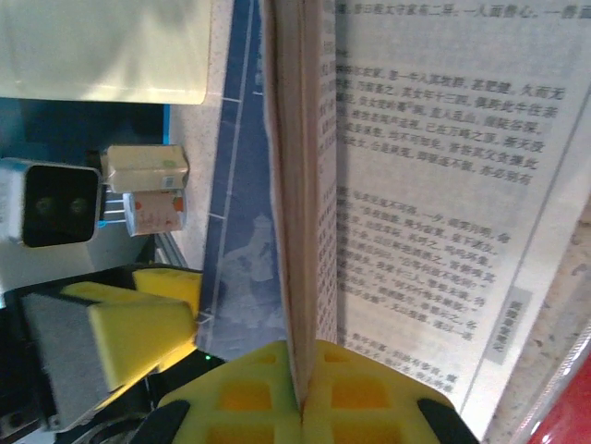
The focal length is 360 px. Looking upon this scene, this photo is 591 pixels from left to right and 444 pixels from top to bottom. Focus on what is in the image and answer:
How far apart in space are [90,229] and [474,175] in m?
0.198

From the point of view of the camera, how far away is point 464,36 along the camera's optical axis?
13.1cm

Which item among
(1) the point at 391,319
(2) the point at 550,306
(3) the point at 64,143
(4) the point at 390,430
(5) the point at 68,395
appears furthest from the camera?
(3) the point at 64,143

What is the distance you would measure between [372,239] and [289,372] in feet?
0.395

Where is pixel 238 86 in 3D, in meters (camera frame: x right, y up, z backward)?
(-0.020, 0.048, -0.125)

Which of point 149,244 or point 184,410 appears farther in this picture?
point 149,244

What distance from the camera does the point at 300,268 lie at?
2.70 inches

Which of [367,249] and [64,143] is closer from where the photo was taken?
[367,249]

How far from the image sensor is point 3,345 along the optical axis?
0.510 ft

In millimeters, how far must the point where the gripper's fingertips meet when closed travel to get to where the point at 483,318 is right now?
83

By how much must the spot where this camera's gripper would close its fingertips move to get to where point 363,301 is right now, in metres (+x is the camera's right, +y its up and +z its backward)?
(0.034, -0.006, -0.101)

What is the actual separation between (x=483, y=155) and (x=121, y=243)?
0.610 meters

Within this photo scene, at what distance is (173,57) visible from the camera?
1.074 ft

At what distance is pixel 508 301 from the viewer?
0.422 feet

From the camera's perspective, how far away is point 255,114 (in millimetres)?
124

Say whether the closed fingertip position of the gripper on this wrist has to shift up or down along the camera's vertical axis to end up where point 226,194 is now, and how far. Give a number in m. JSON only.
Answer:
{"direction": "up", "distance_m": 0.046}

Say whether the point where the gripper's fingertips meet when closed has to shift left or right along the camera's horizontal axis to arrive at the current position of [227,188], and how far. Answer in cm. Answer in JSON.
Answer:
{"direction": "left", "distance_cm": 2.8}

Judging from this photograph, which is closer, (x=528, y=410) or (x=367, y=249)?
(x=528, y=410)

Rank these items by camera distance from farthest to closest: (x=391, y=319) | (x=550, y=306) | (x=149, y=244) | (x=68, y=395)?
(x=149, y=244), (x=391, y=319), (x=68, y=395), (x=550, y=306)

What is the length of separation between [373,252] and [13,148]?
0.514 m

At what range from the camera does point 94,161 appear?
15.27 inches

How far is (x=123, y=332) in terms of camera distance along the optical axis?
0.463 feet

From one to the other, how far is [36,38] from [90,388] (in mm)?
269

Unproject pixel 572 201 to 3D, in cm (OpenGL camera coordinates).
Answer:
(8.4, 0.7, -10.9)

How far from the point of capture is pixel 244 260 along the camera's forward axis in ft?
0.454

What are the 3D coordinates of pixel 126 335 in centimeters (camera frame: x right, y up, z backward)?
(-6.7, -4.3, -14.2)

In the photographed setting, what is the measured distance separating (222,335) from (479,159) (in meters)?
0.122
